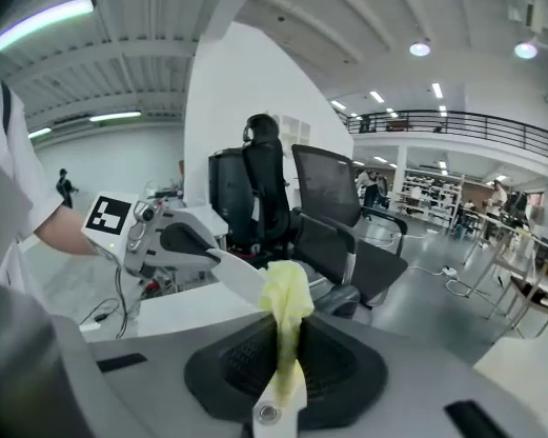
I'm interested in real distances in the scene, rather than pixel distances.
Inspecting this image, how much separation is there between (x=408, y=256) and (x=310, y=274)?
4.580 feet

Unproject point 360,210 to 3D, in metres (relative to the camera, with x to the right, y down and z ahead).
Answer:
(0.555, -0.065, 0.937)

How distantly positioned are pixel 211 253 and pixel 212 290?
292mm

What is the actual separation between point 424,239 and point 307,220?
289.7 cm

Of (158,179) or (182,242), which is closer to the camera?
(182,242)

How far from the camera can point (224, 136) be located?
6.023 feet

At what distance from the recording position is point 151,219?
203 mm

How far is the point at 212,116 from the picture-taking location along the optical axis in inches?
63.89

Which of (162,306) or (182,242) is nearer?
(182,242)

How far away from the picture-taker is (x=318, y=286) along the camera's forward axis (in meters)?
1.144

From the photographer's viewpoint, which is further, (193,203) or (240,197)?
(193,203)

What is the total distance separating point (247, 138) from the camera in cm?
92.0

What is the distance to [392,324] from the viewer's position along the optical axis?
73.4 centimetres

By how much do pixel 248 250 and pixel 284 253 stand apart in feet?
1.240

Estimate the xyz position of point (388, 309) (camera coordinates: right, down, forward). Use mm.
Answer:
(820, 646, 863)

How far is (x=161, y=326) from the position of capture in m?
0.294

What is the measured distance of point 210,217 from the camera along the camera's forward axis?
1.109 metres

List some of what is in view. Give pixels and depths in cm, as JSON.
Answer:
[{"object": "cloth", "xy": [284, 303], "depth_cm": 9.3}]
